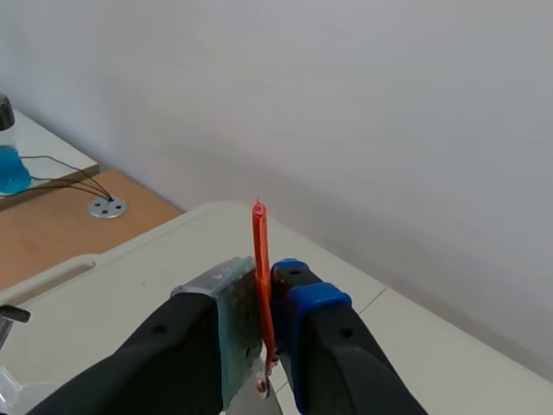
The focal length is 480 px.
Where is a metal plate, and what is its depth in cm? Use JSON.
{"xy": [102, 208], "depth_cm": 96.3}
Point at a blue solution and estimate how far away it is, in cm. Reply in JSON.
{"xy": [10, 177], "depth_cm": 93.9}
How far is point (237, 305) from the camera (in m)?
0.112
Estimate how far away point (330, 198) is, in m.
0.745
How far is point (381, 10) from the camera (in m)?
0.560
